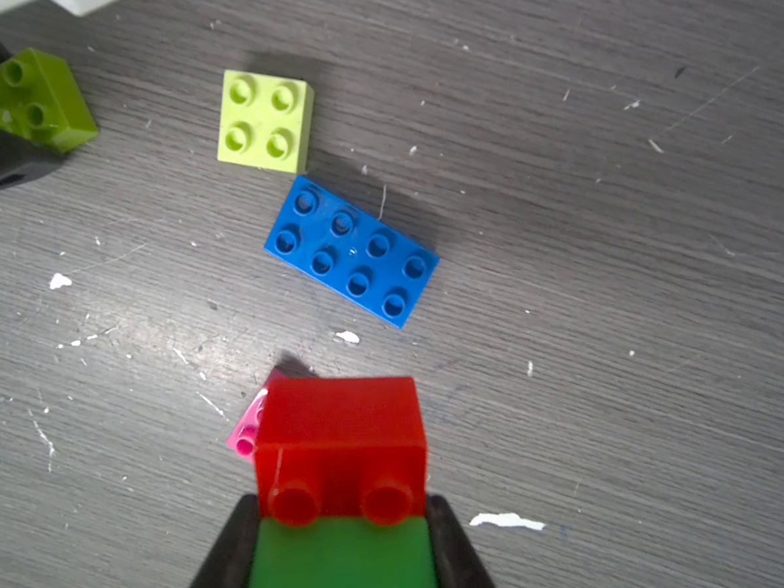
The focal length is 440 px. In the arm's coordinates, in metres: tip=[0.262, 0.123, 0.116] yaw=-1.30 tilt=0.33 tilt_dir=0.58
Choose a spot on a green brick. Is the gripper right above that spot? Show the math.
Green brick: pixel (341, 579)
Spot straight below the gripper: (384, 347)
Error right in the picture ≈ 0.000 m
Error up in the picture ≈ 0.007 m, ignoring height (the point only appears below the landing spot because of the viewpoint)
Picture right, in the arm's axes = (cos(yaw), sin(yaw)) = (cos(-1.30), sin(-1.30)) = (0.267, -0.964)
Picture up, in the arm's axes = (-sin(yaw), cos(yaw)) = (0.964, 0.267)
Move = error right · picture right + error up · picture up = 0.000 · (0.267, -0.964) + 0.007 · (0.964, 0.267) = (0.007, 0.002) m
Goal = tip + move = (0.262, 0.123) + (0.007, 0.002) = (0.269, 0.125) m
Distance to move = √(0.007² + 0.002²) = 0.007 m
Lined up (within 0.02 m)? 0.007 < 0.02, so yes
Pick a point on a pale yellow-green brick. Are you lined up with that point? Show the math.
Pale yellow-green brick: pixel (267, 120)
Spot straight below the gripper: (384, 347)
Error right in the picture ≈ -0.044 m
Error up in the picture ≈ 0.090 m
Picture right, in the arm's axes = (cos(yaw), sin(yaw)) = (cos(-1.30), sin(-1.30)) = (0.267, -0.964)
Picture up, in the arm's axes = (-sin(yaw), cos(yaw)) = (0.964, 0.267)
Move = error right · picture right + error up · picture up = -0.044 · (0.267, -0.964) + 0.090 · (0.964, 0.267) = (0.075, 0.066) m
Goal = tip + move = (0.262, 0.123) + (0.075, 0.066) = (0.337, 0.189) m
Distance to move = √(0.075² + 0.066²) = 0.100 m
Lined up (within 0.02 m)? 0.100 ≥ 0.02, so no
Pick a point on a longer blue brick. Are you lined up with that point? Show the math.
Longer blue brick: pixel (351, 249)
Spot straight below the gripper: (384, 347)
Error right in the picture ≈ -0.013 m
Error up in the picture ≈ 0.044 m
Picture right, in the arm's axes = (cos(yaw), sin(yaw)) = (cos(-1.30), sin(-1.30)) = (0.267, -0.964)
Picture up, in the arm's axes = (-sin(yaw), cos(yaw)) = (0.964, 0.267)
Move = error right · picture right + error up · picture up = -0.013 · (0.267, -0.964) + 0.044 · (0.964, 0.267) = (0.039, 0.024) m
Goal = tip + move = (0.262, 0.123) + (0.039, 0.024) = (0.301, 0.147) m
Distance to move = √(0.039² + 0.024²) = 0.046 m
Lined up (within 0.02 m)? 0.046 ≥ 0.02, so no
